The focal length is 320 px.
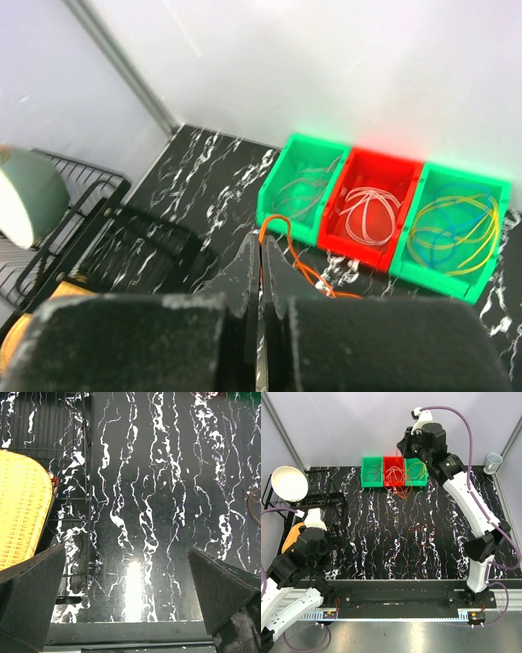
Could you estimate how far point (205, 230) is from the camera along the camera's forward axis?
2.149ft

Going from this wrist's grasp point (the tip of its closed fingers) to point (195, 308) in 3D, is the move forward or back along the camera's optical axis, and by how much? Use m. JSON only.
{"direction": "back", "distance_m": 0.110}

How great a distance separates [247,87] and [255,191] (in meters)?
0.207

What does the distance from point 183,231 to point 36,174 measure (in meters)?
0.261

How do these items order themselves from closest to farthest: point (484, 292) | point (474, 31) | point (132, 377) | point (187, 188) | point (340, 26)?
1. point (132, 377)
2. point (474, 31)
3. point (340, 26)
4. point (484, 292)
5. point (187, 188)

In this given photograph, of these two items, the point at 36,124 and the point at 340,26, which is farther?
the point at 36,124

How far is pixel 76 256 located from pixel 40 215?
0.303 ft

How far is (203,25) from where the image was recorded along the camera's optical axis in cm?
49.1

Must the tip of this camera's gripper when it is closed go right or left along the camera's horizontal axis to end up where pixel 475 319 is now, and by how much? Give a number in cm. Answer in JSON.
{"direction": "right", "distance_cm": 2.4}

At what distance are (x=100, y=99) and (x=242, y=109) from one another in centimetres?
31.3

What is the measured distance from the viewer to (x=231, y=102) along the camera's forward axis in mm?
646

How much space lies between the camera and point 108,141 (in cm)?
72.8

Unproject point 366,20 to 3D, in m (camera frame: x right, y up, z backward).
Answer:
(0.118, 0.205, -0.364)

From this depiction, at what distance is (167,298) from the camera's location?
0.036m

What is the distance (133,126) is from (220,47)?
1.186 ft

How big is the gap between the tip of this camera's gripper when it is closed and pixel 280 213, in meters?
0.473

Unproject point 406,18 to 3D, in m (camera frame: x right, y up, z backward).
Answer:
(0.154, 0.195, -0.341)

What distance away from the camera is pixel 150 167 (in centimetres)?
79.0

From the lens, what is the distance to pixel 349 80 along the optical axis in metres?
0.450

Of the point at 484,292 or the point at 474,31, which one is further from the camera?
the point at 484,292

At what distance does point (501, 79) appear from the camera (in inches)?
13.73

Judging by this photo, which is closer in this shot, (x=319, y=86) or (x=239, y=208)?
(x=319, y=86)

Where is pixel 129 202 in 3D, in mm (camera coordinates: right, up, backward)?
(-317, -8, -748)

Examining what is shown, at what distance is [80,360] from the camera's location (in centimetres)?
3.0

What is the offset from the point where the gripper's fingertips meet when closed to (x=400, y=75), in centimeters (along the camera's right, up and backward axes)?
(17.6, 17.7, -25.5)

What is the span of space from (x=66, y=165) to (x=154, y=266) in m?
0.251

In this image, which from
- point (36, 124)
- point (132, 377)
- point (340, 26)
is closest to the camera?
point (132, 377)
